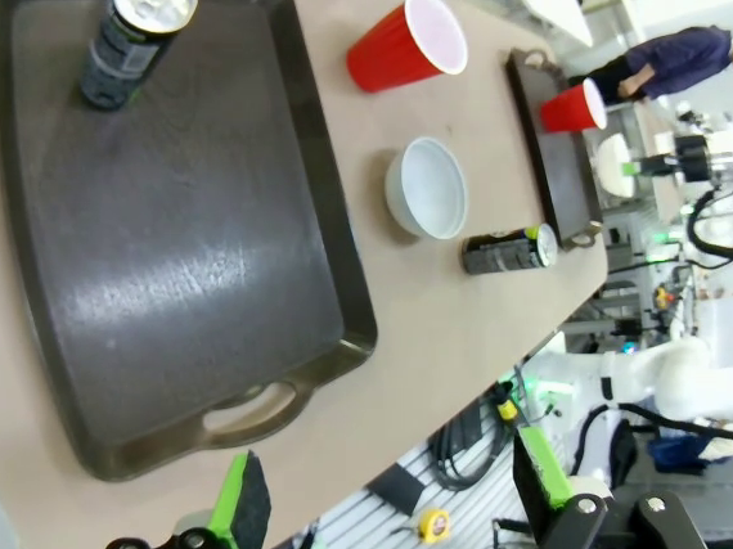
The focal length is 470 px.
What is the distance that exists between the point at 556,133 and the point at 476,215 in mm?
426

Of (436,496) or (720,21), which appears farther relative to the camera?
(720,21)

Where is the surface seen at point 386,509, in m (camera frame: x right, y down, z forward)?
(0.030, 0.358, 0.648)

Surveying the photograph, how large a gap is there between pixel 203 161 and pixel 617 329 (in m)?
2.97

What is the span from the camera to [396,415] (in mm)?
481

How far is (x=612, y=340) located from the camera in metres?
2.77

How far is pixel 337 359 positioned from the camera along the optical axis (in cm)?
41.9

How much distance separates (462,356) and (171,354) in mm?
370

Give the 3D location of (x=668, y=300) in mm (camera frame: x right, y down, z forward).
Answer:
(1813, 157, 2400)

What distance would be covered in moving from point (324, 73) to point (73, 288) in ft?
1.07

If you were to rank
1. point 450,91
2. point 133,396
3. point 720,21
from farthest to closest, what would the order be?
point 720,21
point 450,91
point 133,396

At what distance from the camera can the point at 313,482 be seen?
0.40 m

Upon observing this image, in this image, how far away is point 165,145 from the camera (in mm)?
329

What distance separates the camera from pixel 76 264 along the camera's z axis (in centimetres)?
27.5

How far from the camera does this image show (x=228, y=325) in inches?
14.02

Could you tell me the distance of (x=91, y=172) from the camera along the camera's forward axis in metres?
0.29

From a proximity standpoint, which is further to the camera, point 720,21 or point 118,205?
point 720,21

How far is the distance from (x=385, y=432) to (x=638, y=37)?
3.69 metres

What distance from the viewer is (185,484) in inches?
12.34

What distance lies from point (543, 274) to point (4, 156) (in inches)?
30.23

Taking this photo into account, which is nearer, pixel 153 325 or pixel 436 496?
pixel 153 325

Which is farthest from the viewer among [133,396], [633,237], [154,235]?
[633,237]

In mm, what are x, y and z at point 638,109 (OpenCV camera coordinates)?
(1357, -819, 1953)
